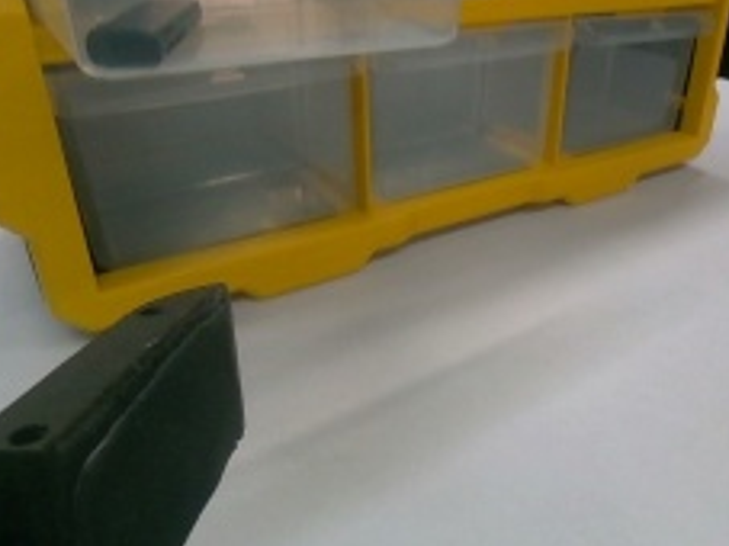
The actual distance between the surface at (676,40) and the surface at (69,245) is close to 34.8 cm.
The actual distance between the surface at (441,537) and the surface at (91,300) is close to 16.0 cm.
The actual distance between the surface at (297,123) and the surface at (496,528) is close to 18.5 cm.
The camera is separated from the surface at (110,107) by 25.4 cm.
